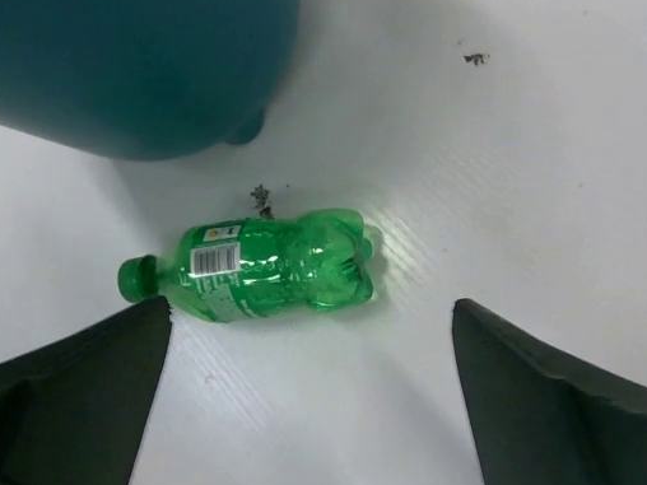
Depth estimate for the surface at (x=27, y=432), please.
0.081 m
Verify: the surface at (x=102, y=481) has smaller depth from the camera than the surface at (x=589, y=69). Write 1 for yes and 0 for no.
1
Would you say the surface at (x=613, y=435) or the surface at (x=618, y=105) is farther from the camera?
the surface at (x=618, y=105)
Camera distance of the surface at (x=568, y=94)?
0.298 m
So is the surface at (x=461, y=195) further from the camera than 0.1 m, would you say? Write 1 for yes and 0 for no.
1
Straight-line distance, the surface at (x=568, y=94) to the surface at (x=589, y=69)?
0.019 m
If you measured straight from the surface at (x=461, y=195) to the surface at (x=618, y=105) with a ruler, what would you get?
0.104 m
